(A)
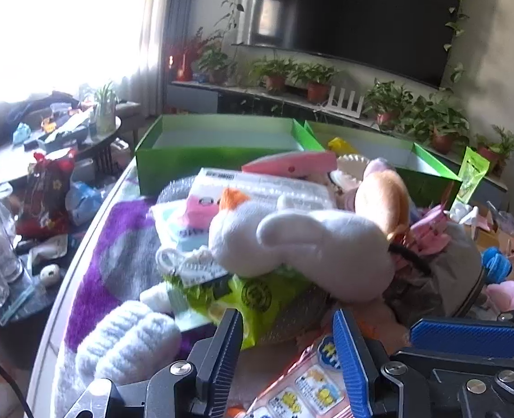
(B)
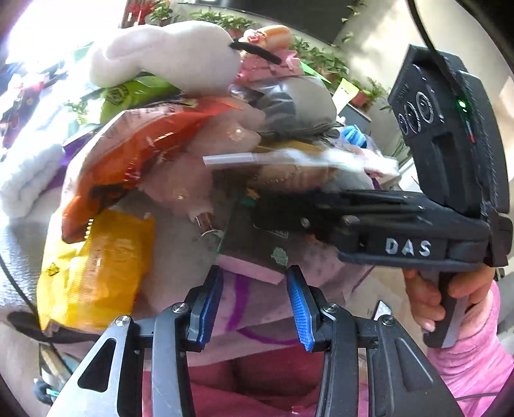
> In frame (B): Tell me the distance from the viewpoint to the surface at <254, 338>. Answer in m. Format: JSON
{"answer_m": 0.178}
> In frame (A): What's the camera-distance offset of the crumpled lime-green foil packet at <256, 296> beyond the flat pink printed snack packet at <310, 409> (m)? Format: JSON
{"answer_m": 0.056}
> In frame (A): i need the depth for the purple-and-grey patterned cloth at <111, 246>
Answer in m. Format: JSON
{"answer_m": 0.281}
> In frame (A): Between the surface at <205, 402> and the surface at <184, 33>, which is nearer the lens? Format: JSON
{"answer": "surface at <205, 402>"}
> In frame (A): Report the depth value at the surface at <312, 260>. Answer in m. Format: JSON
{"answer_m": 0.158}
